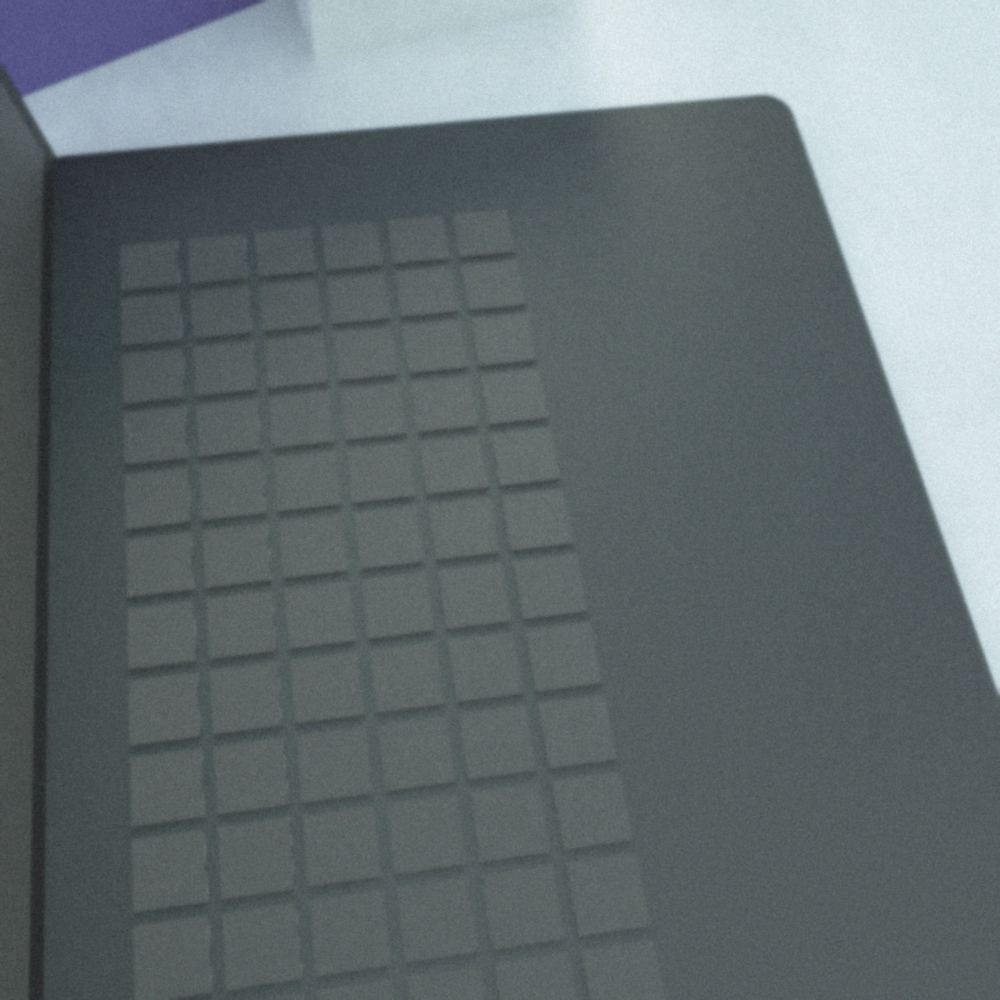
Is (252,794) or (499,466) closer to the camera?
(252,794)

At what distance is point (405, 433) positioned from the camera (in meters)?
0.352

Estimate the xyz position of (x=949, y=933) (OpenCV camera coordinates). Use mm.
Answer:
(99, 95, 295)

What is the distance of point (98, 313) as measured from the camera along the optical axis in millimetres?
369

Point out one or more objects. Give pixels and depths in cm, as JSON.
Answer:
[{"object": "laptop", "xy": [472, 578], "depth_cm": 33.2}]

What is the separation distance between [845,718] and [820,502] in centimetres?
5.9

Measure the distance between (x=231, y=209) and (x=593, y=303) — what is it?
0.358 ft

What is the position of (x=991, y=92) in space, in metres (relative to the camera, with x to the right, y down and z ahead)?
(0.161, -0.134, 0.440)

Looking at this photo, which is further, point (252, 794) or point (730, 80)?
point (730, 80)

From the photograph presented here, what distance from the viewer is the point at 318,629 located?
0.324 metres

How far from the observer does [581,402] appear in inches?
14.18

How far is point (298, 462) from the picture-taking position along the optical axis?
34.7 centimetres

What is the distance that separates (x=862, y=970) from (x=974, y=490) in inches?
5.44

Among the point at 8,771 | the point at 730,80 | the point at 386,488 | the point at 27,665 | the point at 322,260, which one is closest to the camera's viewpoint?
the point at 8,771

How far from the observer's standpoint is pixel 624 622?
0.329 m

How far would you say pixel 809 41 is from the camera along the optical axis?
44.9cm

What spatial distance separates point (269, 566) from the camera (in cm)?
33.2

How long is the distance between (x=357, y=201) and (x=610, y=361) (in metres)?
0.091
